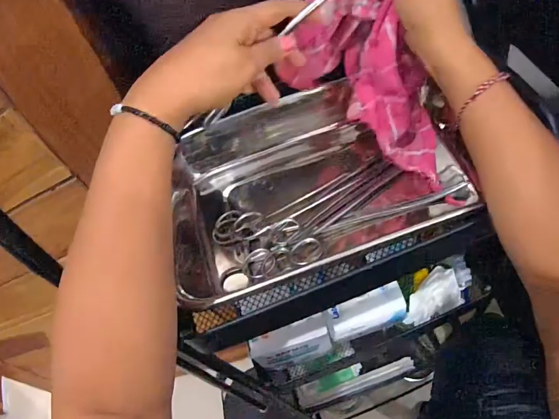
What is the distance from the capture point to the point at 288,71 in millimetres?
366

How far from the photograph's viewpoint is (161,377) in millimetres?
241

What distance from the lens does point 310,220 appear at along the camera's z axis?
376 mm

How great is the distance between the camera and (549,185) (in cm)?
23.3

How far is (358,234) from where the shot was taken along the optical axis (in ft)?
1.199

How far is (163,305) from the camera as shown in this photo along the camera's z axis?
0.253 metres

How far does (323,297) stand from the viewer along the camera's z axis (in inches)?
12.33

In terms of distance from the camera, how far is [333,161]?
0.480 meters

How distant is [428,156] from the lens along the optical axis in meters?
0.391
